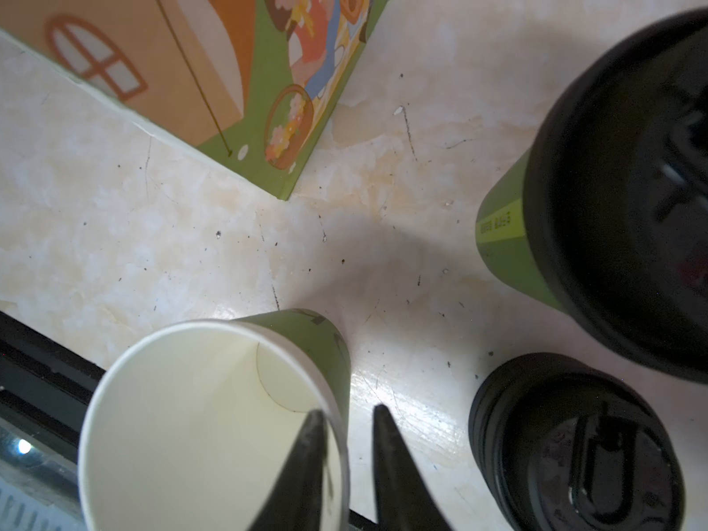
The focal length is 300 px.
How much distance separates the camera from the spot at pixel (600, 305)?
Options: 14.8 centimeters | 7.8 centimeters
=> 7.8 centimeters
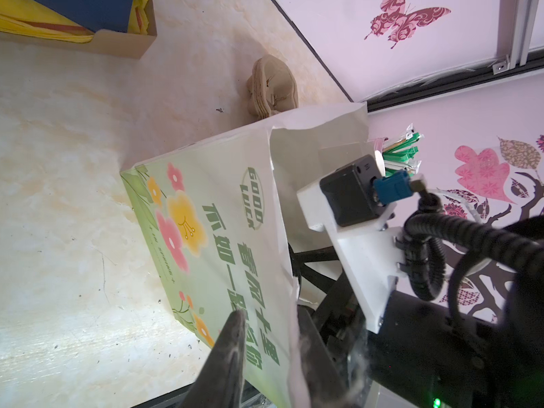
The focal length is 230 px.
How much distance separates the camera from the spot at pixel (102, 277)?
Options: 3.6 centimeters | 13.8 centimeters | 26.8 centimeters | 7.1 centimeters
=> 26.8 centimeters
